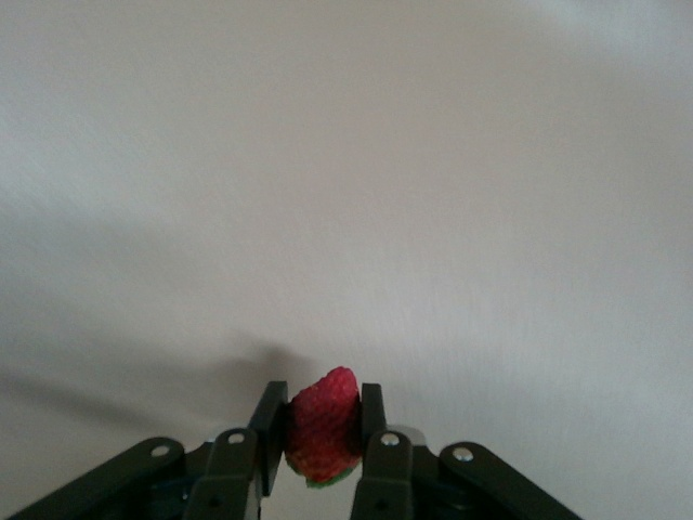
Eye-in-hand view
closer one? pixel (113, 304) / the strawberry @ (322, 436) the strawberry @ (322, 436)
